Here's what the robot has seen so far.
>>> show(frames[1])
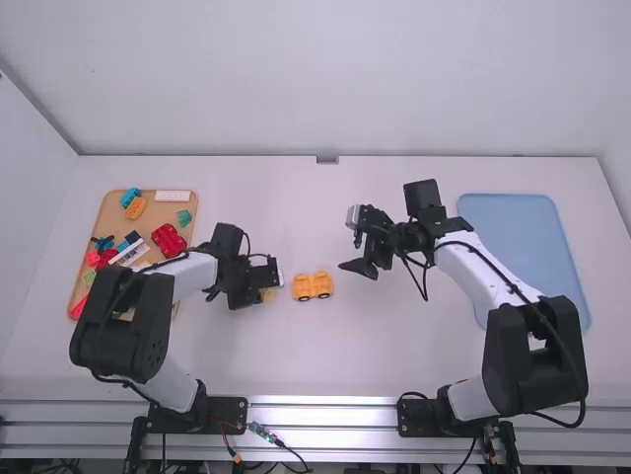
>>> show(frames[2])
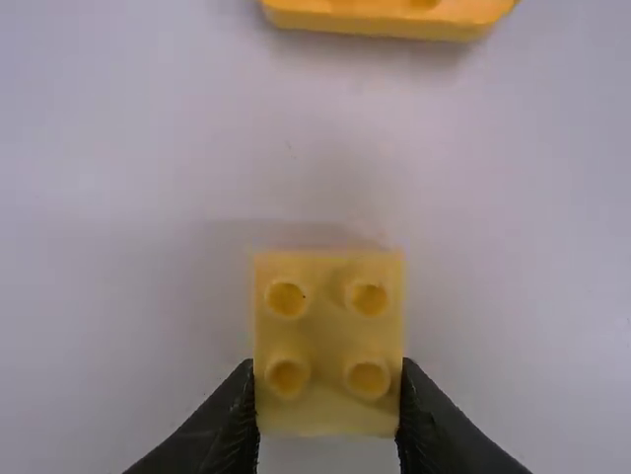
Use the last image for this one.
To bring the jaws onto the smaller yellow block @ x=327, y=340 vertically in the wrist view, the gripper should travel 0.019 m up.
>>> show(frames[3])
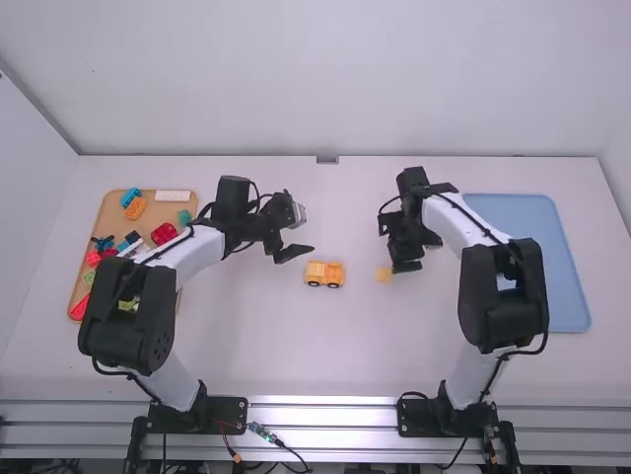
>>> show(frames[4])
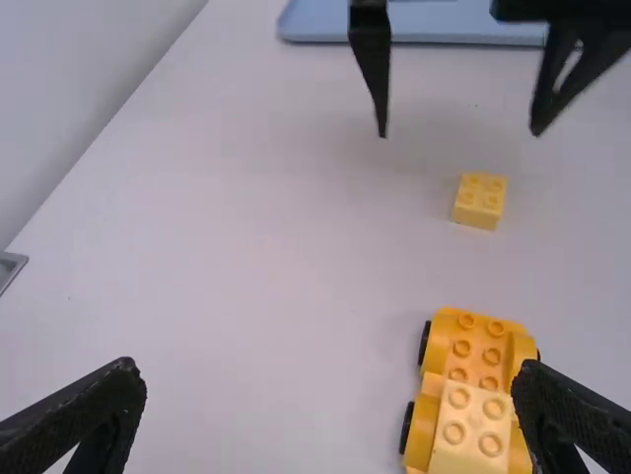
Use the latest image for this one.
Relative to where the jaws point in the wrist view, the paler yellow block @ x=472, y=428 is 0.082 m down.
